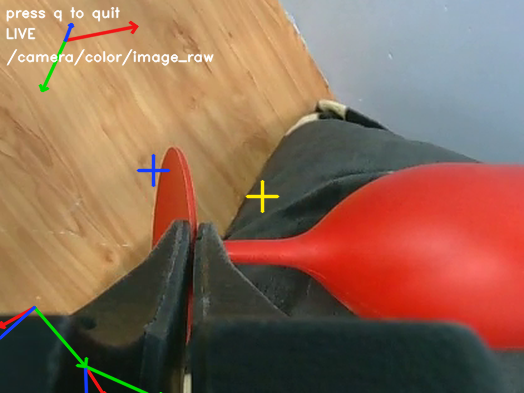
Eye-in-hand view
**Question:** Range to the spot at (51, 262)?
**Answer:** Roughly 33.4 cm.

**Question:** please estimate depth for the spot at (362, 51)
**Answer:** Roughly 52.6 cm.

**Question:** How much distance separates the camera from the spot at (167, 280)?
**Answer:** Roughly 9.7 cm.

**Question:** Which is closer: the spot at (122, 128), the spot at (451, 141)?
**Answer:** The spot at (122, 128).

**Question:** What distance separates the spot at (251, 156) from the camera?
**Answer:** Roughly 47.9 cm.

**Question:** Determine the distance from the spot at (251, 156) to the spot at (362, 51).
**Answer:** Roughly 17.1 cm.

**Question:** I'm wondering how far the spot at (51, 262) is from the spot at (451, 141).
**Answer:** Roughly 41.9 cm.

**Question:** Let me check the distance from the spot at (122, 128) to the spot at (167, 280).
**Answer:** Roughly 31.0 cm.

